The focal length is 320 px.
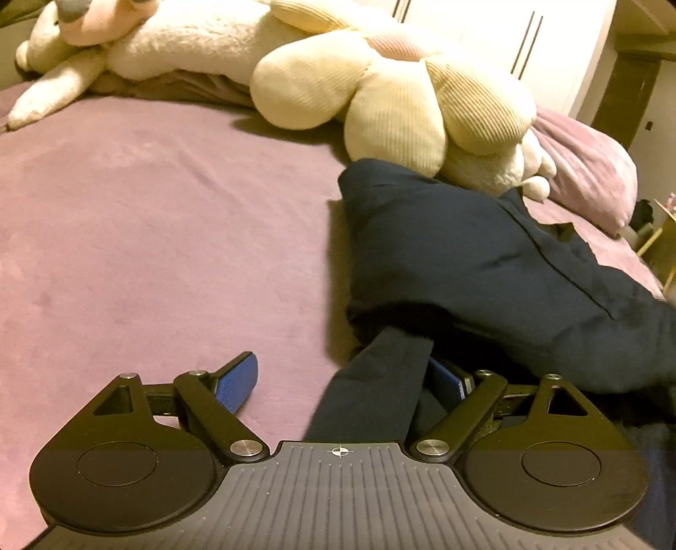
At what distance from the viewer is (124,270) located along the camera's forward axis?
0.18m

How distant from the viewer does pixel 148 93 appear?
0.51 meters

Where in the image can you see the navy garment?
[465, 262]

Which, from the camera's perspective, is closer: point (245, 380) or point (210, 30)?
point (245, 380)

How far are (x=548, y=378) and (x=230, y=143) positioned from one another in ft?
1.42

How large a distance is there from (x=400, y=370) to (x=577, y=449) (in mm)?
89

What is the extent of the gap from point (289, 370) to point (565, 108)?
2263mm

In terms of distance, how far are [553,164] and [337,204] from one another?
568 mm

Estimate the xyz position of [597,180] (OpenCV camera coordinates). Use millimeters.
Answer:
(625, -244, 552)

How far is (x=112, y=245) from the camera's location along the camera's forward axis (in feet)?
0.65

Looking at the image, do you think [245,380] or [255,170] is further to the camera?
[255,170]

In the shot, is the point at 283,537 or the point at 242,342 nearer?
the point at 283,537

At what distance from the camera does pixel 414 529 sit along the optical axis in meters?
0.04

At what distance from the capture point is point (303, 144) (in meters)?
0.44

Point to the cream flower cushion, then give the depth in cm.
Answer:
(380, 97), 38.0 cm

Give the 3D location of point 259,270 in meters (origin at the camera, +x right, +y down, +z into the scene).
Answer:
(-0.059, -0.007, 0.224)

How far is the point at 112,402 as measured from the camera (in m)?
0.07

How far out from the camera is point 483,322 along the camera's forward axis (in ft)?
0.45

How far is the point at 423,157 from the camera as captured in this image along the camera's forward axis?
390 millimetres
